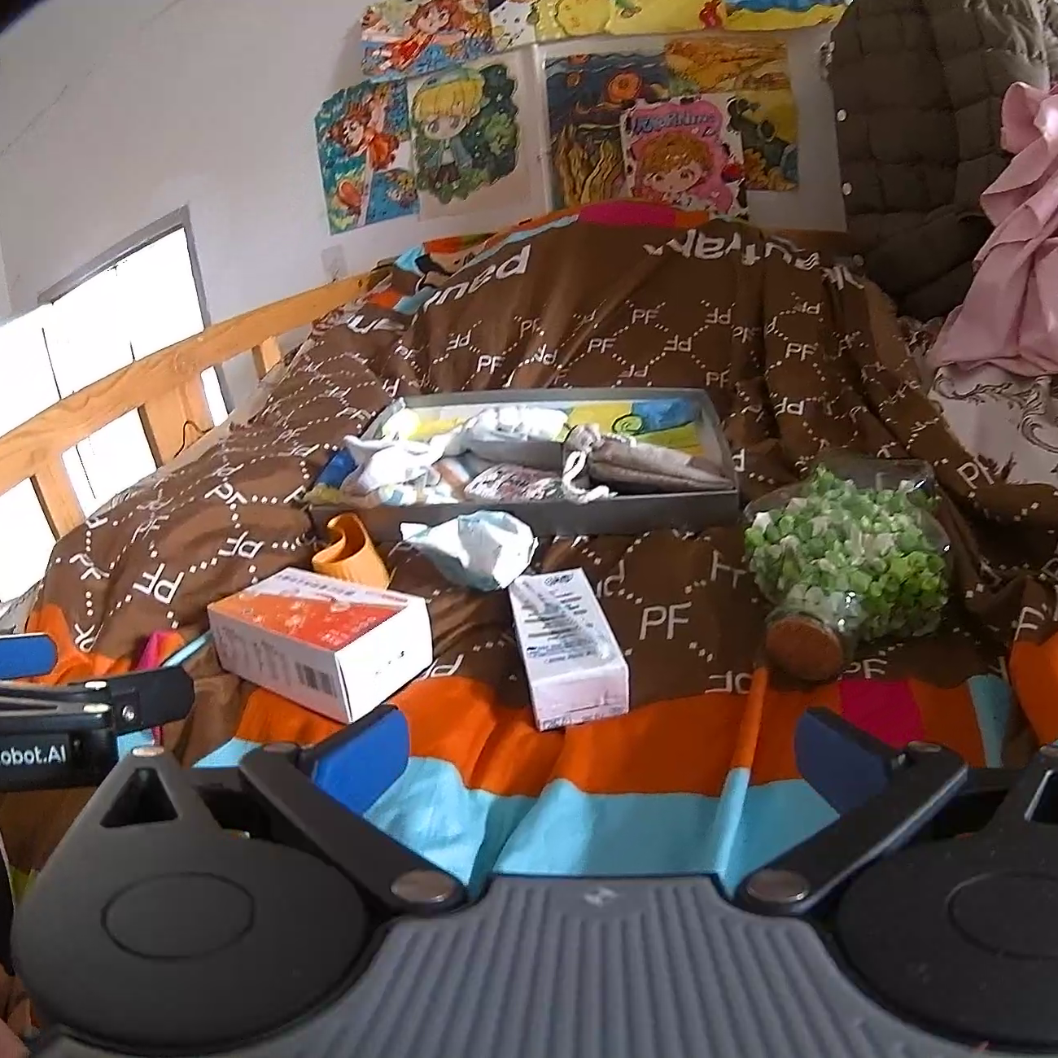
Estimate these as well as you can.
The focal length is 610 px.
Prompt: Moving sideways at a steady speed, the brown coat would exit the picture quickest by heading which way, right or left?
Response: Right.

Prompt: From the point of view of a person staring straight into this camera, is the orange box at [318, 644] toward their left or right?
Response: Right.

